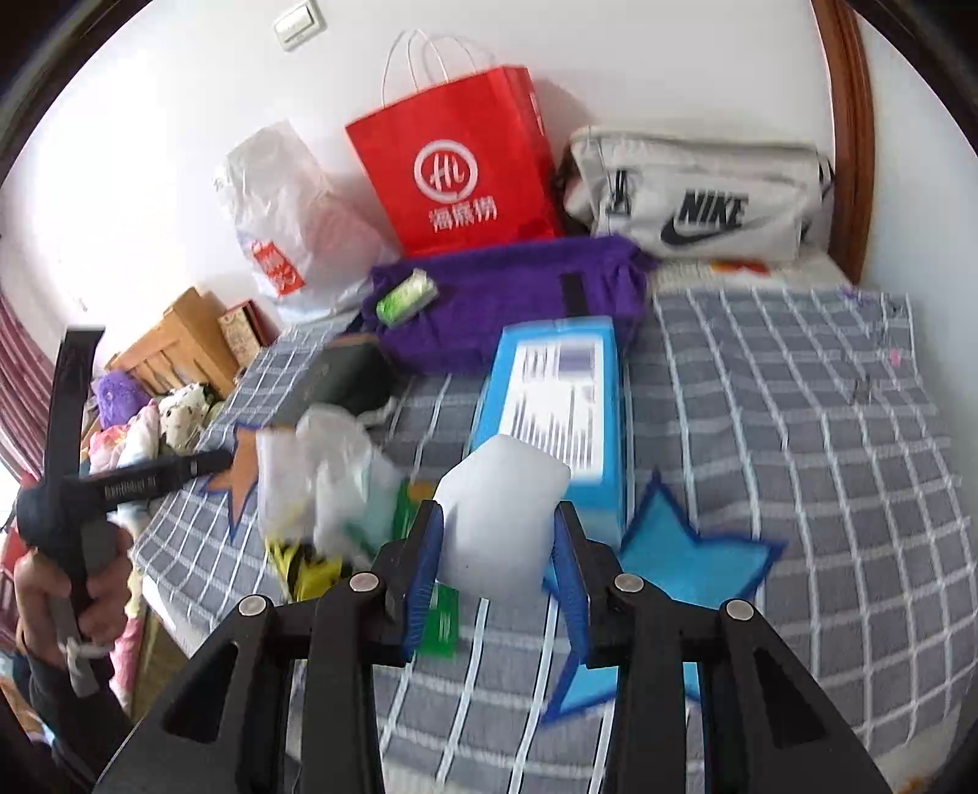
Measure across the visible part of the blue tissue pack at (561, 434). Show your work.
Actual size ≈ 9.1 cm
Opposite edges: (473, 437), (621, 432)
Apparent size = sqrt((621 - 473)^2 + (437 - 432)^2) = 148 px
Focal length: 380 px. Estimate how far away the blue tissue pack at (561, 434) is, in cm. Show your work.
Distance = focal length * actual size / apparent size = 380 * 9.1 / 148 = 23.4 cm
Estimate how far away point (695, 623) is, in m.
0.063
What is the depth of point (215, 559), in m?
0.297
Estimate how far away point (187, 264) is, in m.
0.724
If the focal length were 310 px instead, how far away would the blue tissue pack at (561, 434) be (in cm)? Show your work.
Distance = focal length * actual size / apparent size = 310 * 9.1 / 148 = 19.1 cm
